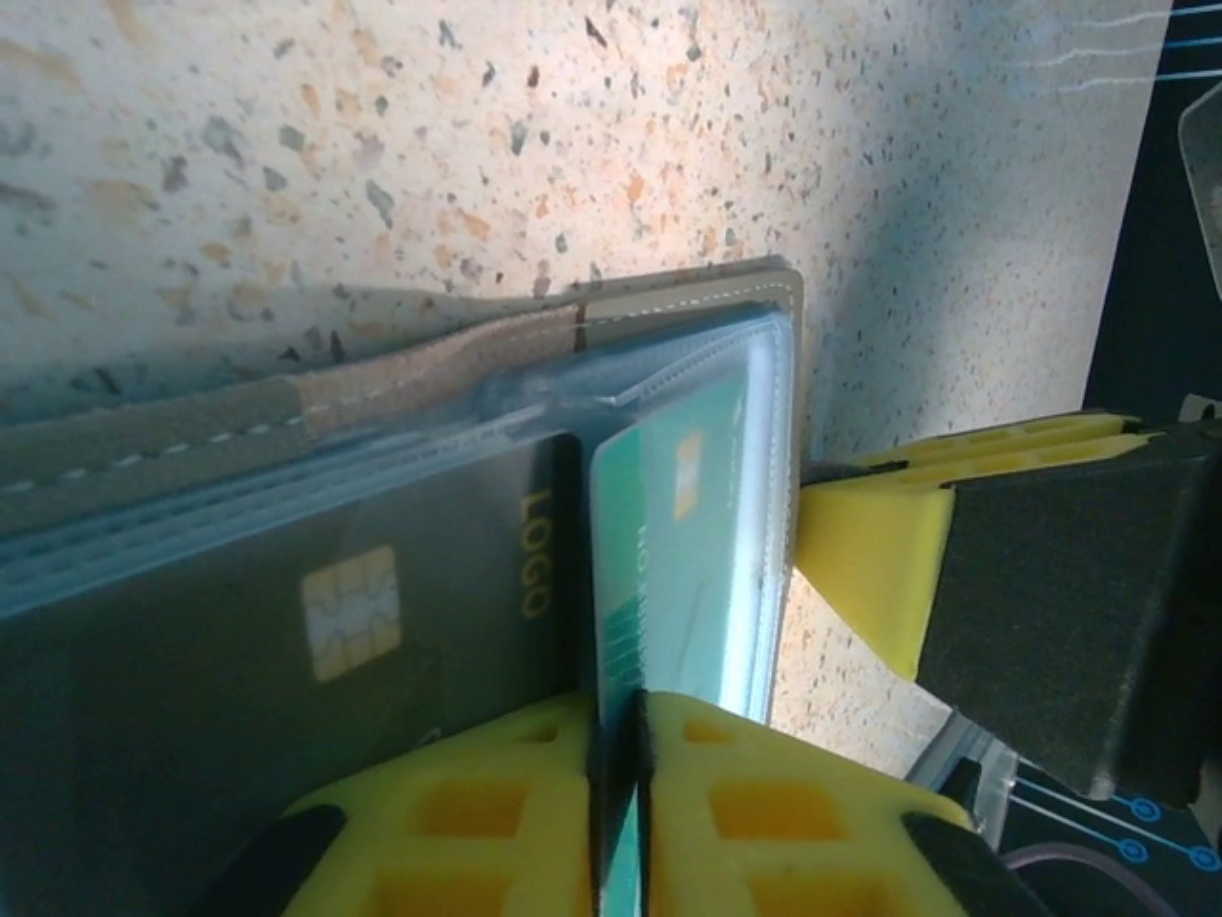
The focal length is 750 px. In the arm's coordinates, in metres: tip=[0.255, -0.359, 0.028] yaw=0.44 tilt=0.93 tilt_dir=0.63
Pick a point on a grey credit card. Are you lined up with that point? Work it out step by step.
Grey credit card: at (180, 698)
Where the gripper would land if lowered vertically: (620, 730)
Gap right in the image ≈ -0.044 m
Gap up in the image ≈ 0.025 m
Image right, in the arm's axes = (cos(yaw), sin(yaw)) = (cos(0.44), sin(0.44)) = (0.905, 0.426)
Image up, in the arm's axes = (-sin(yaw), cos(yaw)) = (-0.426, 0.905)
Move = gap right × image right + gap up × image up = -0.044 × (0.905, 0.426) + 0.025 × (-0.426, 0.905) = (-0.050, 0.004) m
Target = tip + move = (0.255, -0.359) + (-0.050, 0.004) = (0.205, -0.355) m
Length of the move = √((-0.050)² + 0.004²) = 0.050 m
Lined up (within 0.02 m)? 0.050 ≥ 0.02, so no
